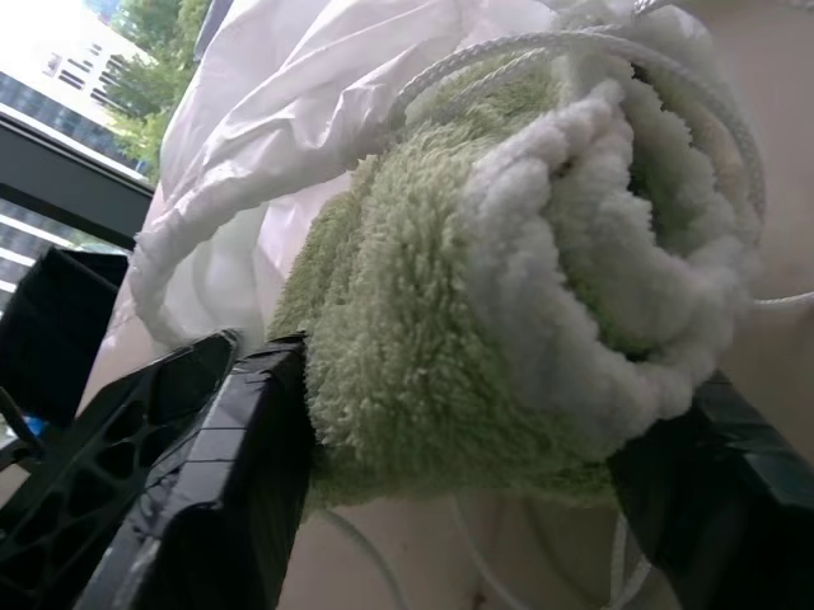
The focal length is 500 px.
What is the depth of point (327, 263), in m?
0.098
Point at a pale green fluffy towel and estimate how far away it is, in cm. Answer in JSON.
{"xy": [536, 202], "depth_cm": 5.7}
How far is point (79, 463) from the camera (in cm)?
9.7
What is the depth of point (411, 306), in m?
0.063
